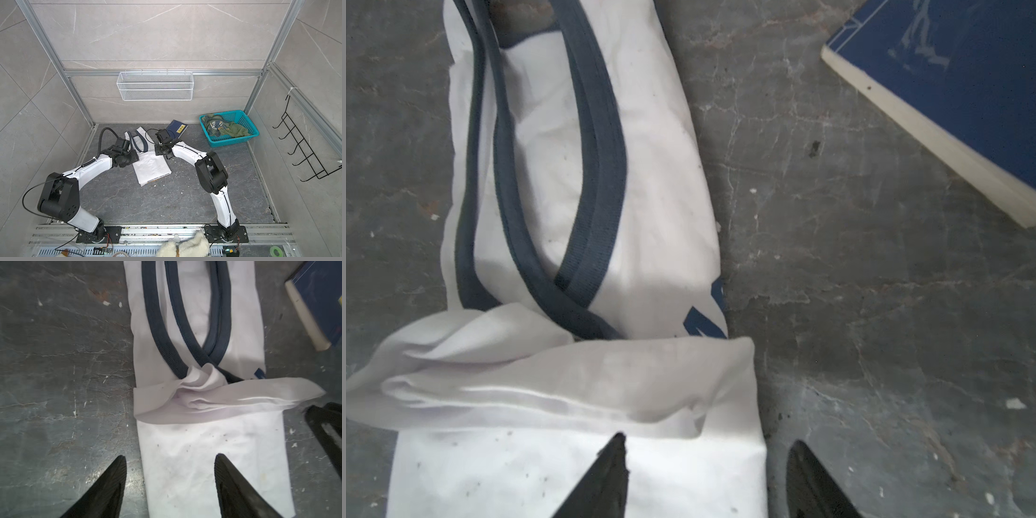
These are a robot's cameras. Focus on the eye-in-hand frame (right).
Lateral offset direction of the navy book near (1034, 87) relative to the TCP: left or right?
right
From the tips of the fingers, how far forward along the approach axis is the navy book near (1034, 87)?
9.3 centimeters
